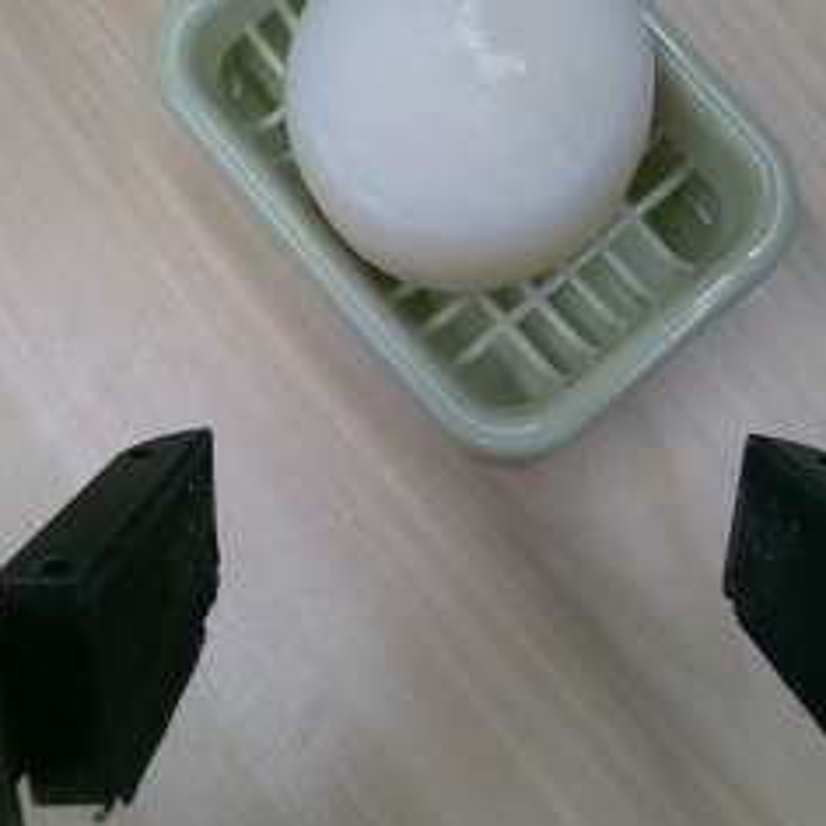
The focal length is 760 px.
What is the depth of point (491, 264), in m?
0.132
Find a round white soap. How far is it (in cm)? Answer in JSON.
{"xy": [467, 103], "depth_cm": 12.5}
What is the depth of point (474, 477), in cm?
17.8
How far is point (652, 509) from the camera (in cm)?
17.5
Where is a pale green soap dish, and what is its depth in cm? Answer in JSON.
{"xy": [519, 358], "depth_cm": 16.7}
